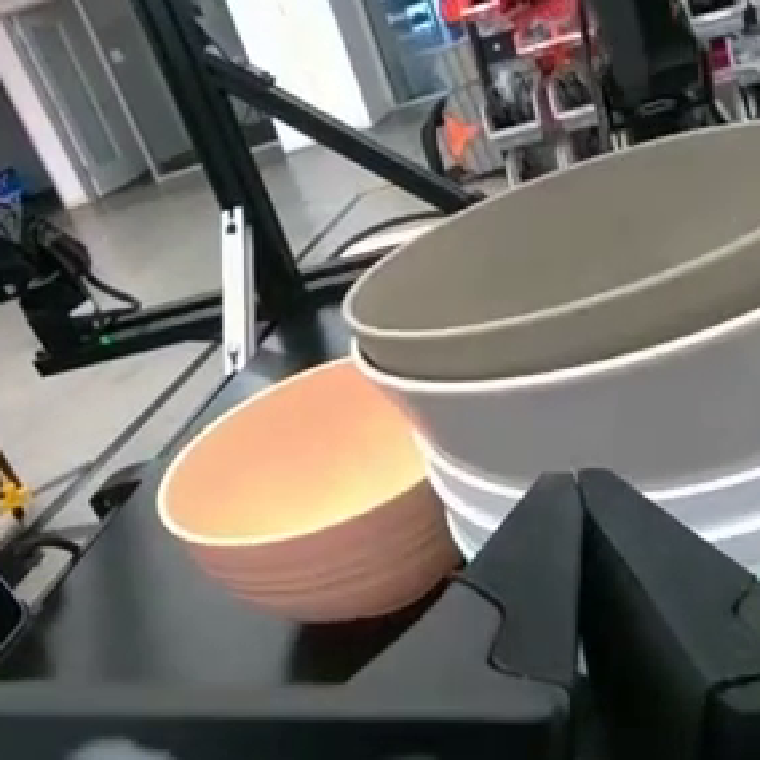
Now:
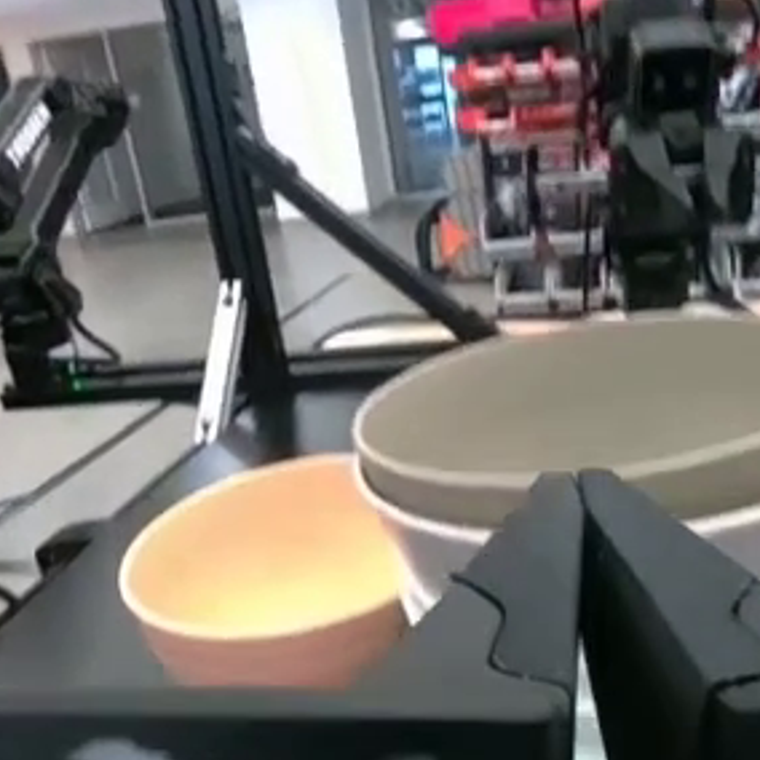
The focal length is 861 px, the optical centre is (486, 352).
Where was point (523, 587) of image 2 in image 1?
on the gripper
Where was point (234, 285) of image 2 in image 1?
[235, 212]
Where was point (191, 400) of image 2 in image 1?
[217, 334]
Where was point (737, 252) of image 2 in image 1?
[750, 96]
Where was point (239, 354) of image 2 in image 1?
[252, 279]
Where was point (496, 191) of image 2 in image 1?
[493, 78]
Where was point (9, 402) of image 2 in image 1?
[45, 369]
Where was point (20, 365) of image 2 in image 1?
[45, 330]
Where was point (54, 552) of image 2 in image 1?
[108, 498]
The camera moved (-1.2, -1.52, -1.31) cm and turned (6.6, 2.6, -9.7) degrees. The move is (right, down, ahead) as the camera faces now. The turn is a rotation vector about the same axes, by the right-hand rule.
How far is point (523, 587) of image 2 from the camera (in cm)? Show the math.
Same point in image 1: it moves with the camera, so can't triangulate
Depth ~ 7.1 cm
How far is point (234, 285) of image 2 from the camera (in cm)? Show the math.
Same point in image 1: (235, 212)
Lens distortion: small
Without the rotation = (235, 212) rotated by (-6.6, -2.6, 9.7) degrees = (215, 267)
Parallax in x = 215 - 234 = -19 px
Pixels from centre = 215 - 486 = -271 px
Depth = (focal length * move right - pixels from centre * move ahead) / parallax = (861 * (-1.2) - (-271) * (-1.31)) / (-19) = (-1033.2 - 355.01) / (-19) = -1388.21 / (-19) = 73.1 cm
